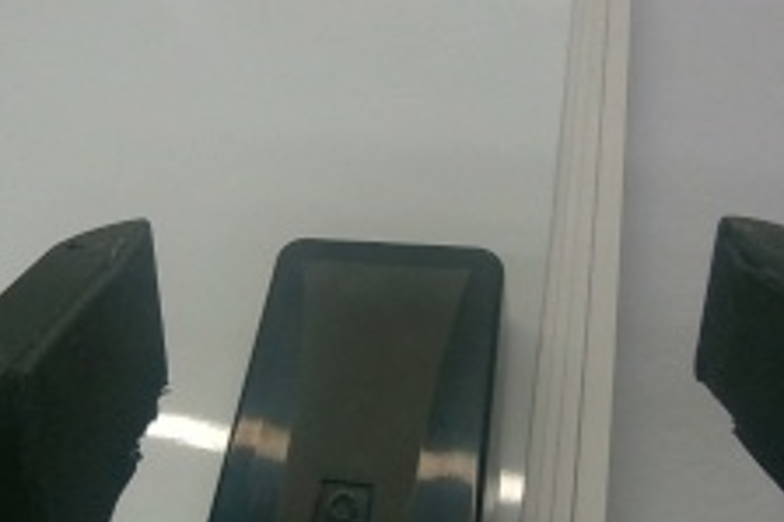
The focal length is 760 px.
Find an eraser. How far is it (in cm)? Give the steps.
Location: (362, 467)
Edges: (226, 461), (480, 486)
Apparent size = sqrt((480 - 226)**2 + (486 - 461)**2) = 255 px
Actual size ~ 4.7 cm
Distance from the camera = focal length * actual size / apparent size = 760 * 4.7 / 255 = 14.0 cm
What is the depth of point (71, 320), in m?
0.077
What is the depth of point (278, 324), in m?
0.155
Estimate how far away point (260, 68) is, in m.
0.236
